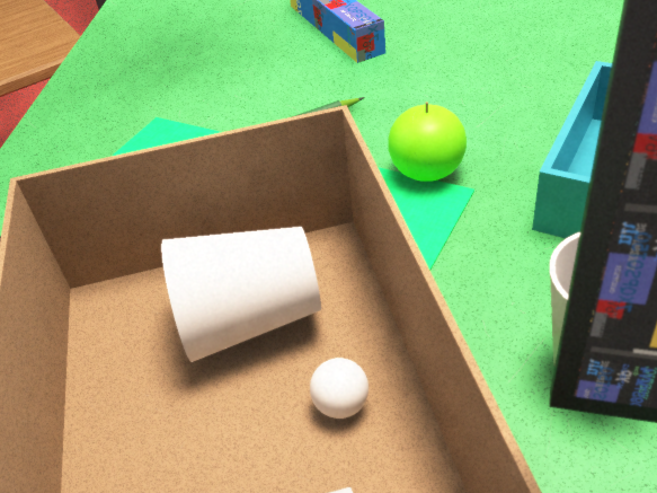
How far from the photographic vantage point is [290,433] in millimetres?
480

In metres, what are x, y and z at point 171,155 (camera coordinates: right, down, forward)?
(-0.120, -0.070, 0.543)

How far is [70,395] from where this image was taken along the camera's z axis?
52.2 cm

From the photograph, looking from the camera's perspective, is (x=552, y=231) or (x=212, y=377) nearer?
(x=212, y=377)

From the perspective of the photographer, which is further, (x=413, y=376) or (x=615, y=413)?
(x=413, y=376)

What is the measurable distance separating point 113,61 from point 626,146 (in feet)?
2.688

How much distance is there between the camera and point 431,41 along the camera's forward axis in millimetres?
871

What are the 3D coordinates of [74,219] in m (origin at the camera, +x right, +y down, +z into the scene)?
(-0.201, -0.021, 0.560)

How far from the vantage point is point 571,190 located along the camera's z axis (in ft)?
1.847

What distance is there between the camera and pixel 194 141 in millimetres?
540

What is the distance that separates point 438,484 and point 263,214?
10.52 inches

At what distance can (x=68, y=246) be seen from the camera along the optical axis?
57.6cm

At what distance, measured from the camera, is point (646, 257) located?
0.242 metres

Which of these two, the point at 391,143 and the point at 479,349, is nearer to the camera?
the point at 479,349

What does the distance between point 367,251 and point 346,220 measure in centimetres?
4.9

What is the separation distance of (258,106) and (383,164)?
18.5 cm

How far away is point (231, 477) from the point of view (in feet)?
1.511
